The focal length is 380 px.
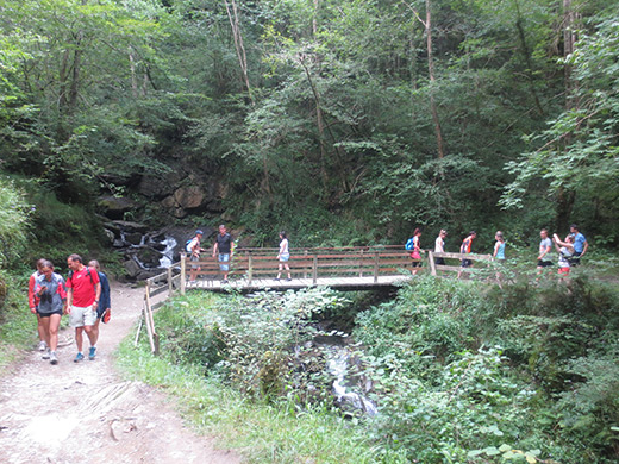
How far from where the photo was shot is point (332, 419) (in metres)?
5.24

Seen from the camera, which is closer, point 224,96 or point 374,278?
point 374,278

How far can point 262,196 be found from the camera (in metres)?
22.2

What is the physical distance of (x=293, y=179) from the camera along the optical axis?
21.3 metres

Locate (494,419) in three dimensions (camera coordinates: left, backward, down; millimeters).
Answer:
(-2794, -5799, 2826)

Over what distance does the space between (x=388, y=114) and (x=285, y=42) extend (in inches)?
222

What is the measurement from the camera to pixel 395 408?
493cm

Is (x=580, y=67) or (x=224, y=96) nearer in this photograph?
(x=580, y=67)

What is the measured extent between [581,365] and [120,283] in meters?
15.9

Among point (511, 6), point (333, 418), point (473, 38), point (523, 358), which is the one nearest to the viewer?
point (333, 418)

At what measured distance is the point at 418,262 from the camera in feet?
45.7

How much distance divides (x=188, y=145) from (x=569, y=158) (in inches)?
835

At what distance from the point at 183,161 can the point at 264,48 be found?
8.67 metres

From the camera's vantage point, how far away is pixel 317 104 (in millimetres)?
17659

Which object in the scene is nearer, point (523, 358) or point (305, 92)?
point (523, 358)

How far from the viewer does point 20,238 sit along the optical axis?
31.6ft

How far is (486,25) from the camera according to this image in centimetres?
1438

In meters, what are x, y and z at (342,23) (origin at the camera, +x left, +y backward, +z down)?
(-1.46, -17.04, -9.33)

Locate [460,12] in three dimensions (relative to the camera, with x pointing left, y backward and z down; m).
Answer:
(-6.84, -17.29, -9.99)

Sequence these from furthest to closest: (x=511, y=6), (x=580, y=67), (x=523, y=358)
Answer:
(x=511, y=6) → (x=523, y=358) → (x=580, y=67)

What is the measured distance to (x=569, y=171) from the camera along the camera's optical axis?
7340 millimetres

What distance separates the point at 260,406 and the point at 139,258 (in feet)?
51.9

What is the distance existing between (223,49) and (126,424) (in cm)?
2138
